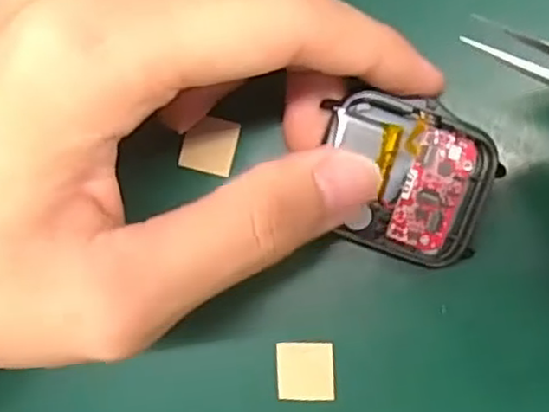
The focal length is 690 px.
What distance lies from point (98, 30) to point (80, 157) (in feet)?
0.081

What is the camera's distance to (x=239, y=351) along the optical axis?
19.1cm

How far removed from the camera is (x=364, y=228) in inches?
6.94

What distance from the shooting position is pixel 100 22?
129 mm

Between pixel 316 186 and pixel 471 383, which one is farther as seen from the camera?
pixel 471 383

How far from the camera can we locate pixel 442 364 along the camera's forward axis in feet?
0.605

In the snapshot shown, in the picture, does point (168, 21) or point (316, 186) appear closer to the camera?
point (168, 21)

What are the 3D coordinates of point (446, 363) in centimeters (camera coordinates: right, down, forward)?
(4.6, 4.2, 18.4)

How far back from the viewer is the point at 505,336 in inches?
7.16

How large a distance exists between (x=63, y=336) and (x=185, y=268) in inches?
1.12

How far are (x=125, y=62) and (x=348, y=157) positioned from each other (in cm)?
5.6

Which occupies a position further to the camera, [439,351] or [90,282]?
[439,351]

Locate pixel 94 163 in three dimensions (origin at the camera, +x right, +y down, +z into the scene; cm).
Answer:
(-3.7, -0.9, 14.1)

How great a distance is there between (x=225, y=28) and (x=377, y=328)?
0.091 meters

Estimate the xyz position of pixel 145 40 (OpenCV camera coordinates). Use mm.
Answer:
(-24, -31, 131)

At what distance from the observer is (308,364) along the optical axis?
18.7 cm

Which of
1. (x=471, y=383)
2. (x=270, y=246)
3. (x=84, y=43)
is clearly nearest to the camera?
(x=84, y=43)

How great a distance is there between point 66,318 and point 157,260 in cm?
2.2

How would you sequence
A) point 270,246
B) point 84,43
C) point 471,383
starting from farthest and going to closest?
1. point 471,383
2. point 270,246
3. point 84,43

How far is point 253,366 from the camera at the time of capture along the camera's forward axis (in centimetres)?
19.0

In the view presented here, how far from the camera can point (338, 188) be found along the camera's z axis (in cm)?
15.9

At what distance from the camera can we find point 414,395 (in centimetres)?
18.4

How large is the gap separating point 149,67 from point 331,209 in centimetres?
5.3
